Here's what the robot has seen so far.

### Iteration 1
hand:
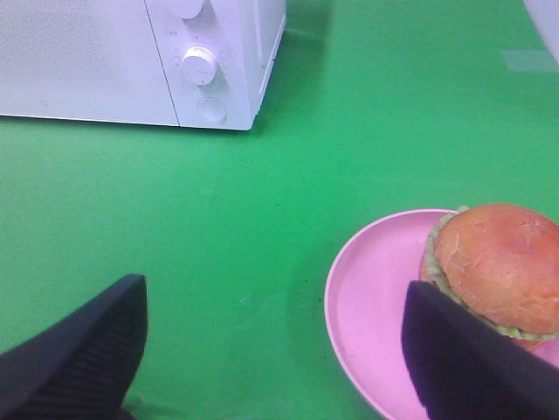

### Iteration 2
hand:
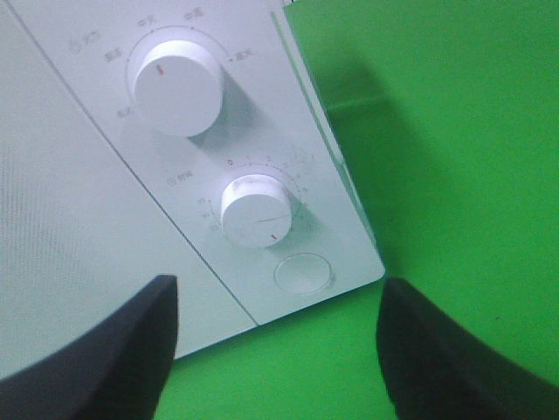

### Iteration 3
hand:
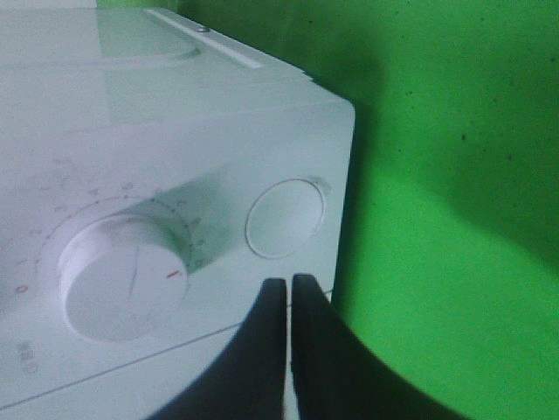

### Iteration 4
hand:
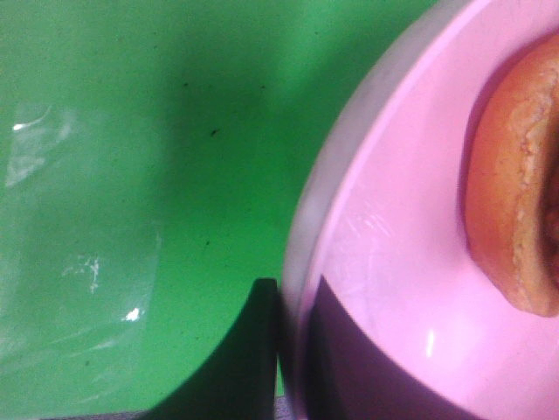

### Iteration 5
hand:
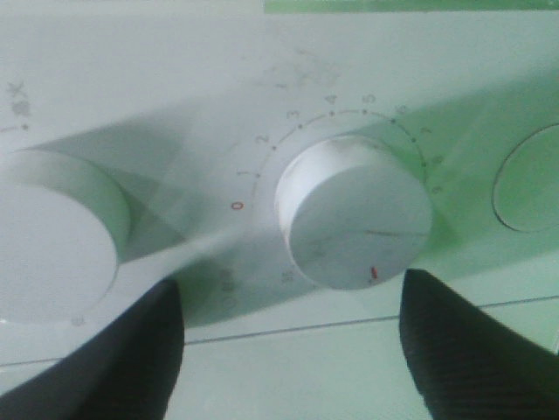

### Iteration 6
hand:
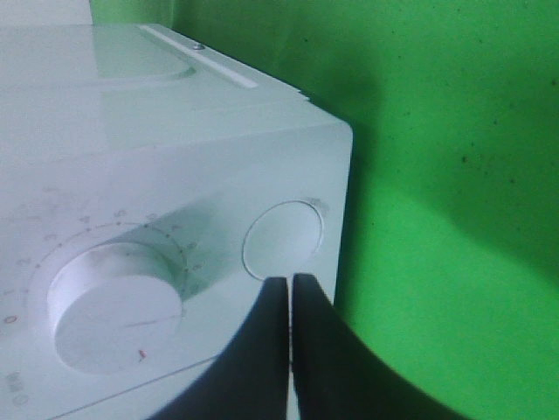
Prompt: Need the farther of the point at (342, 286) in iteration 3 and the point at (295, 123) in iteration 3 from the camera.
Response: point at (342, 286) in iteration 3

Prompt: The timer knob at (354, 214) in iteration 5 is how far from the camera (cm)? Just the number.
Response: 10.1

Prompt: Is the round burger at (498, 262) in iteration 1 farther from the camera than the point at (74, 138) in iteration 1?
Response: nope

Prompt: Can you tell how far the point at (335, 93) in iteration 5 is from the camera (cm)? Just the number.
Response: 10.3

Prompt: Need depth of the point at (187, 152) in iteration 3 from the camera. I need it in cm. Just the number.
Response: 13.8

